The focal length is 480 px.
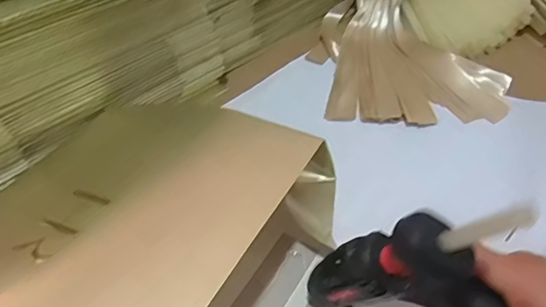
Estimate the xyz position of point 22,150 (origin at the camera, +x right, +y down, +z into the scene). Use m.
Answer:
(-0.253, -0.004, 0.533)

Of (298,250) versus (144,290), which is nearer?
(298,250)

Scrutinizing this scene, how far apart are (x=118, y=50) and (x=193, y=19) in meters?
0.090

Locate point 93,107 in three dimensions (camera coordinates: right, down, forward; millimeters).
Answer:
(-195, -51, 562)

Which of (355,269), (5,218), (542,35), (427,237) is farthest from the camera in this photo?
(542,35)

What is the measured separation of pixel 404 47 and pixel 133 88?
347 mm

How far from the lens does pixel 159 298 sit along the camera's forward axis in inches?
23.48

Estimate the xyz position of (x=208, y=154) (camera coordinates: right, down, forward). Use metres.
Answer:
(-0.080, 0.001, 0.634)

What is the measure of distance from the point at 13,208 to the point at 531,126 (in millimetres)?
585

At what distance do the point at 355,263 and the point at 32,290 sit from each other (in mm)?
397

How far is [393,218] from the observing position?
558 millimetres

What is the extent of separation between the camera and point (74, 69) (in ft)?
1.709

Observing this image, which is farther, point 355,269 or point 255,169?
point 255,169

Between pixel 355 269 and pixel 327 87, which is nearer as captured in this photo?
pixel 355 269

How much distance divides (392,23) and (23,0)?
432 millimetres

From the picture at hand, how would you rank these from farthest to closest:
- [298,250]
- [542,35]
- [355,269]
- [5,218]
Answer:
1. [542,35]
2. [5,218]
3. [298,250]
4. [355,269]

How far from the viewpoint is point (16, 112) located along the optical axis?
0.506m

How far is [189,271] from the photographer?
611 millimetres

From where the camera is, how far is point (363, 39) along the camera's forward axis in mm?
641

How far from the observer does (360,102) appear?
57.6 centimetres

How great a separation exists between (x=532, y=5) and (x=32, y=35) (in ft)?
1.965

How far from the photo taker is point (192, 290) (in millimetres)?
604

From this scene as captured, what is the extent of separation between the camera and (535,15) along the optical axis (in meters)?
0.610
